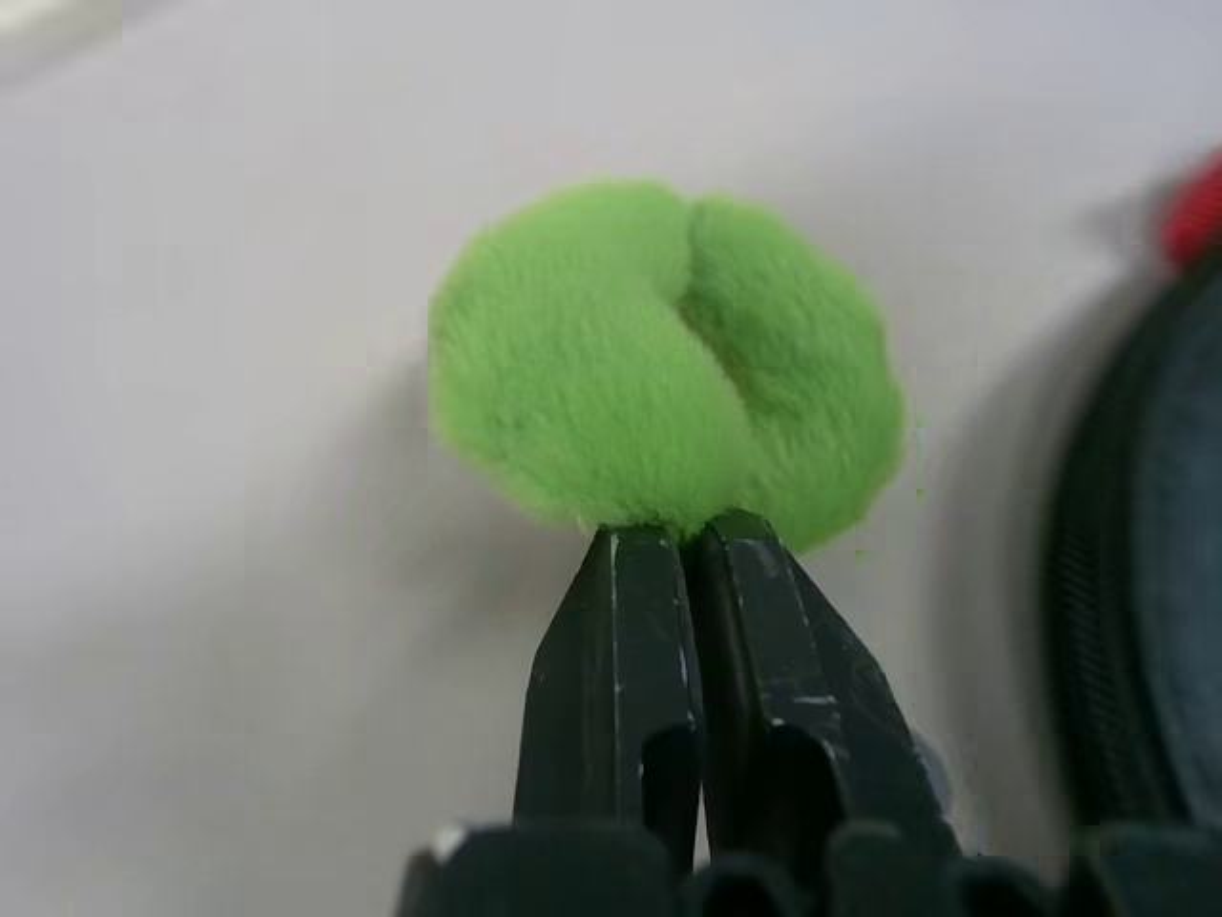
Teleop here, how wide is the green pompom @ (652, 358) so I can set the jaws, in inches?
I'd estimate 2.6 in.
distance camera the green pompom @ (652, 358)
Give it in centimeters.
Maybe 9.1 cm.
